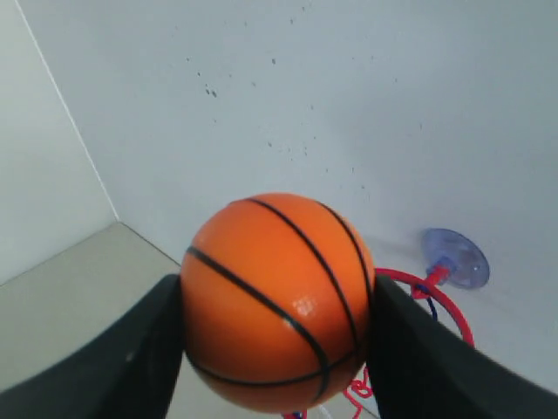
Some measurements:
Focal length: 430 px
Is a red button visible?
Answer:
no
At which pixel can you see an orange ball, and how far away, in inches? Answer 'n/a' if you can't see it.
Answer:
<274, 300>, 3.8 inches
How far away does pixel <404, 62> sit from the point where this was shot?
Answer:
8.8 inches
